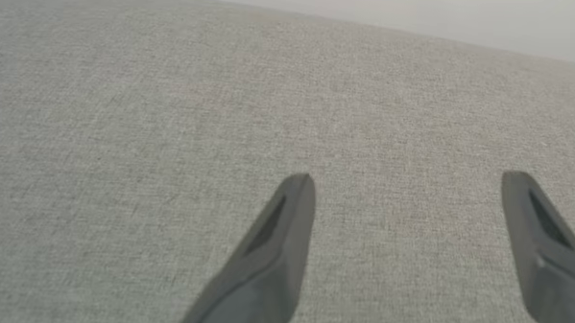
the surface at column 59, row 299 vs the surface at column 117, row 85 closest ... the surface at column 59, row 299
nearer of the surface at column 460, row 219 and the surface at column 312, row 25 ... the surface at column 460, row 219
closer one (the surface at column 320, row 116, the surface at column 86, row 252) ... the surface at column 86, row 252
the surface at column 274, row 219 depth ... 9.5 centimetres
3D dist the surface at column 460, row 219 to the surface at column 320, row 116 ... 10.5 centimetres
